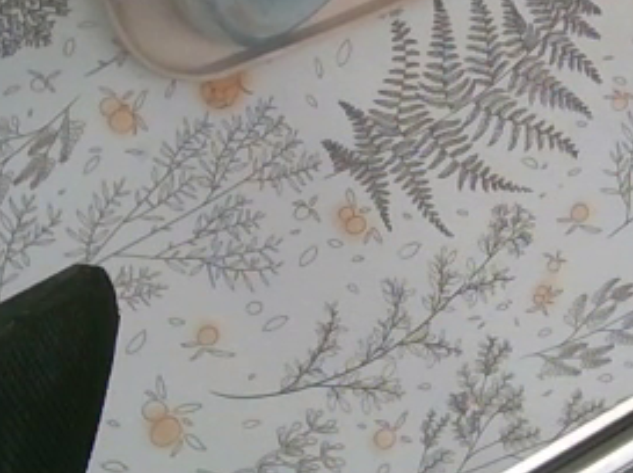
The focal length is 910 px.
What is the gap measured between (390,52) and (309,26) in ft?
0.127

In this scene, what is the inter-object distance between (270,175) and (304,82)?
0.144 feet

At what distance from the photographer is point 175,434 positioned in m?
0.391

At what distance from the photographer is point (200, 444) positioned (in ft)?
1.287

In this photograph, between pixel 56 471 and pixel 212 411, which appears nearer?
pixel 56 471

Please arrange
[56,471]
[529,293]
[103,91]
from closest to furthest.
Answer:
[56,471] → [103,91] → [529,293]

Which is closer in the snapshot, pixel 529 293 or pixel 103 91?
pixel 103 91

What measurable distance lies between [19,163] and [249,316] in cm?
11.4

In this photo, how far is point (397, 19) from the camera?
405mm

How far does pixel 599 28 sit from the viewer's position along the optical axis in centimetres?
41.9

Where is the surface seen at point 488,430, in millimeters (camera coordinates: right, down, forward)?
(78, 87, 410)

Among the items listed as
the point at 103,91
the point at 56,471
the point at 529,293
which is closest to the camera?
the point at 56,471

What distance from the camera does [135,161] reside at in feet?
1.276

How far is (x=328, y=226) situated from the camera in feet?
1.313

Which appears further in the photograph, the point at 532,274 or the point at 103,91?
the point at 532,274

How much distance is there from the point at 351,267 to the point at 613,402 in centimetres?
13.9

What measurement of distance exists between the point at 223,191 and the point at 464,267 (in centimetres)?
11.3

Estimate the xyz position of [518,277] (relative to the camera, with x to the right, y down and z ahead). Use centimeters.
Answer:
(9.3, 1.8, 41.3)

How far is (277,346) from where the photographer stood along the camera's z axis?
15.63 inches

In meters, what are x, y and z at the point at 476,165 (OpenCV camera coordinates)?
(0.073, -0.032, 0.410)

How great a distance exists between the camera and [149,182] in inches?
15.33

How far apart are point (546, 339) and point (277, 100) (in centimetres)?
16.3

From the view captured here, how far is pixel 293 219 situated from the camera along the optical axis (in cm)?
39.8
